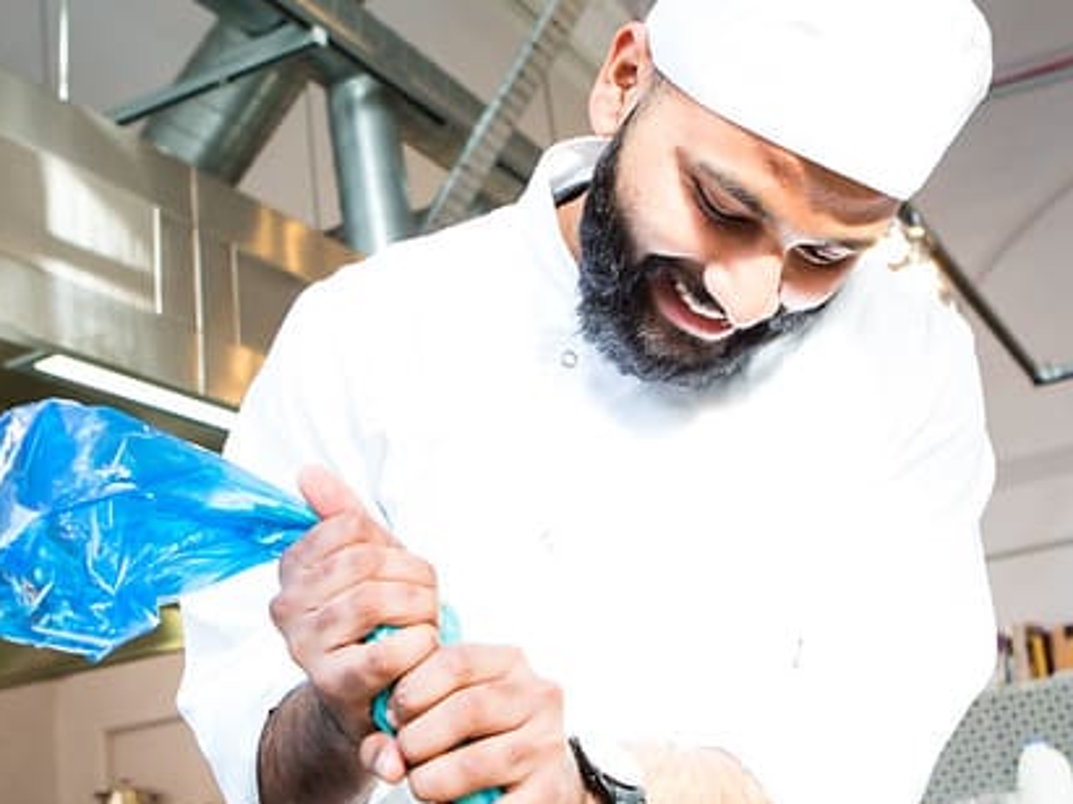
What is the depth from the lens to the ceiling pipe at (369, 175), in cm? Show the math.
Edge pixels: (358, 74), (380, 249)
Actual size across the line of sight: about 38.3 cm
Size in the image = sqrt((380 - 358)^2 + (249 - 74)^2) = 176 px
Focal length: about 1470 px
Depth = focal length * actual size / size in the image = 1470 * 38.3 / 176 = 319.9 cm
